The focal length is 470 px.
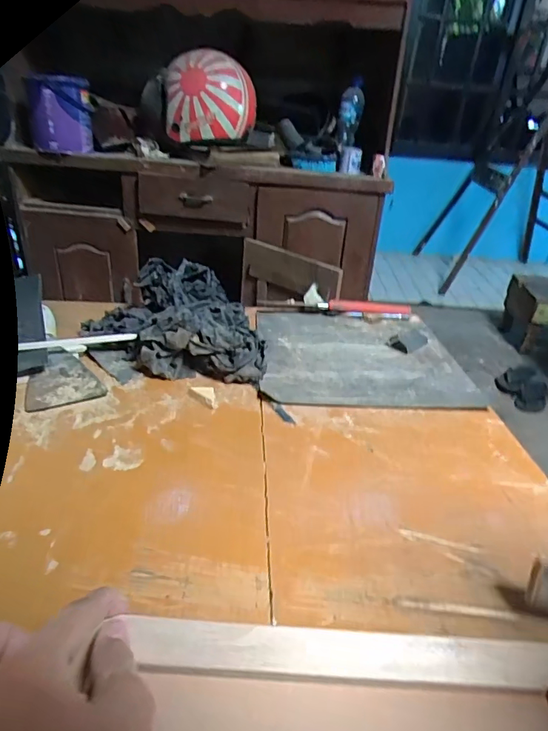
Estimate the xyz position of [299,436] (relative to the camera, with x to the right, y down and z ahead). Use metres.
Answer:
(0.024, 0.065, 0.433)

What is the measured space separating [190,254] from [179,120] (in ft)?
1.080

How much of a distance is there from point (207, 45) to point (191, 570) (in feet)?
4.079

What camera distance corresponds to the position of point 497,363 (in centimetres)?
227.9

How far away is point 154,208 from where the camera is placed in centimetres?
120.5

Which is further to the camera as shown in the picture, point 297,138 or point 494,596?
point 297,138

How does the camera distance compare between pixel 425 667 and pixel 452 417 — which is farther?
pixel 452 417

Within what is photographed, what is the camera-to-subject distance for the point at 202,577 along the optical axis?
302 mm

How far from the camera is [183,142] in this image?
119.1 cm

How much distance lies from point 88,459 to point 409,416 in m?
0.303

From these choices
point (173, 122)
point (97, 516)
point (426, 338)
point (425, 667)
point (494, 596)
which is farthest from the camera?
point (173, 122)

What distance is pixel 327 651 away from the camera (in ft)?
0.835

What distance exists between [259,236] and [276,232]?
0.155 feet

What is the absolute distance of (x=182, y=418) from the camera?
17.40 inches

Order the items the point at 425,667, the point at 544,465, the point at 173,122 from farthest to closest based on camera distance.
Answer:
the point at 544,465 > the point at 173,122 > the point at 425,667

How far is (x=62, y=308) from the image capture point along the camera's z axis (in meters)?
0.632

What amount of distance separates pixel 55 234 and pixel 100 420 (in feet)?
3.359

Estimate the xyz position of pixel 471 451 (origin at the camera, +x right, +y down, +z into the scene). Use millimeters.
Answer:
(183, 79, 437)

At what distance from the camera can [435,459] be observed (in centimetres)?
42.4

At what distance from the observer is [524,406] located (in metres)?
2.035

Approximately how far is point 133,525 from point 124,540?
1.4 centimetres

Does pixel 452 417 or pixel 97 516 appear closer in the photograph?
pixel 97 516

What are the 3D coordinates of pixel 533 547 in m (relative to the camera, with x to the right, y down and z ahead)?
(0.188, 0.132, 0.341)
